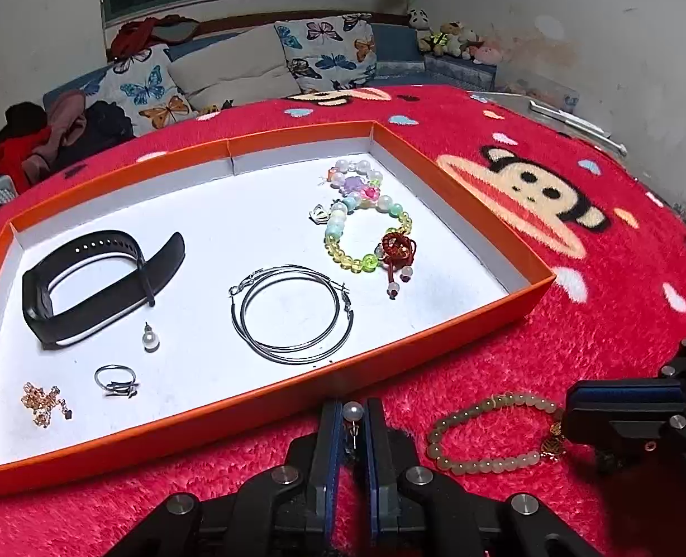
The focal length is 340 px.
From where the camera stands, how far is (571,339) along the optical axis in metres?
0.15

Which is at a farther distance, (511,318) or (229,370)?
(511,318)

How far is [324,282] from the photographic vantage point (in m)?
0.17

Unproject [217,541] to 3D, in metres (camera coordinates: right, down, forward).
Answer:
(-0.029, 0.058, 0.056)

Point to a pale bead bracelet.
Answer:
[487, 464]

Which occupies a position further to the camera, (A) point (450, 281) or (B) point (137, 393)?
(A) point (450, 281)

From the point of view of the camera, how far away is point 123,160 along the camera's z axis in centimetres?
28.1

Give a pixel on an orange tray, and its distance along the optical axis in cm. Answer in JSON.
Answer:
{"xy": [252, 405], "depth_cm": 9.9}

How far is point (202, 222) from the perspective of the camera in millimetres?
197

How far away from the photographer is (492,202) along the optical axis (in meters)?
0.24

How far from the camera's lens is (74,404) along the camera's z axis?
4.33 inches

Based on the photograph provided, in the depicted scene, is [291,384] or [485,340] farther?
[485,340]

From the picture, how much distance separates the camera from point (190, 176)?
8.72 inches

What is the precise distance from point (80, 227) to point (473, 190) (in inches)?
11.80

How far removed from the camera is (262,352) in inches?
5.42

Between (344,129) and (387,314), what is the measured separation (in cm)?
16.4

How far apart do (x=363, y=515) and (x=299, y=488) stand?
0.128 feet

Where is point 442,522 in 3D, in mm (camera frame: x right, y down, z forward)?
(21, 51, 57)

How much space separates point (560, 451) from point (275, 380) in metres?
0.12
